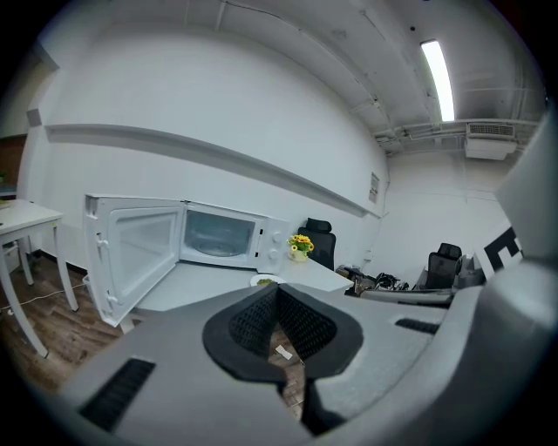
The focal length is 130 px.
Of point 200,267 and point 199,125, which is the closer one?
point 200,267

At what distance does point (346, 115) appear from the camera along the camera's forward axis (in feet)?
5.51

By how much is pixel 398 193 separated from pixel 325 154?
2.37 meters

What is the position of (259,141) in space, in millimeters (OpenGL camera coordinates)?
(-177, 749, -1124)

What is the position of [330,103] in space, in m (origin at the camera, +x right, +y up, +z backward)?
(0.782, 1.754, -1.490)

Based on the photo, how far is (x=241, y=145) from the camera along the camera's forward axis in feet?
3.46

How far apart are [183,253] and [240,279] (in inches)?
9.93

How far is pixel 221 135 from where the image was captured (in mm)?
958

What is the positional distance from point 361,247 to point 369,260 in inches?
19.50

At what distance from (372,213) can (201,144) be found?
3082mm

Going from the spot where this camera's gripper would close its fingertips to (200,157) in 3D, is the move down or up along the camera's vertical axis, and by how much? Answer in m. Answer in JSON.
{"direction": "up", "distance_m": 0.637}

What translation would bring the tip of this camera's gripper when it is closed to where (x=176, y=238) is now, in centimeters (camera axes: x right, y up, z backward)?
(-37.6, -1.0, -29.7)

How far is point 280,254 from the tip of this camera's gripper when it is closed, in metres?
0.46

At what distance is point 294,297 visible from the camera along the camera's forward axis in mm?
88

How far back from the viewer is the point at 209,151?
3.481 ft

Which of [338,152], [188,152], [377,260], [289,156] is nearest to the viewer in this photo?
[188,152]

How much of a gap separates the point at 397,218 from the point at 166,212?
3.63 metres

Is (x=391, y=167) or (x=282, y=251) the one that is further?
(x=391, y=167)

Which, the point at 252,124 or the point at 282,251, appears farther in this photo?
the point at 252,124

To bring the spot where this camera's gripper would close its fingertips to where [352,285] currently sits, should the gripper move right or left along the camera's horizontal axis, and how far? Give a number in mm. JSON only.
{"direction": "right", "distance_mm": 406}

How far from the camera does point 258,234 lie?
552 millimetres

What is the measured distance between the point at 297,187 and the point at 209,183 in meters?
0.99

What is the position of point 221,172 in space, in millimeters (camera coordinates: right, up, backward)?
(-538, 462, -1144)

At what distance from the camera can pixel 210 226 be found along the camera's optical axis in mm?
712

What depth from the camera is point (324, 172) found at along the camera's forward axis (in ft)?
5.12

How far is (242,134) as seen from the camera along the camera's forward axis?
104.2 cm

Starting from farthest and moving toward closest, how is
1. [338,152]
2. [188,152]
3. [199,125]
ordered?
[338,152], [188,152], [199,125]
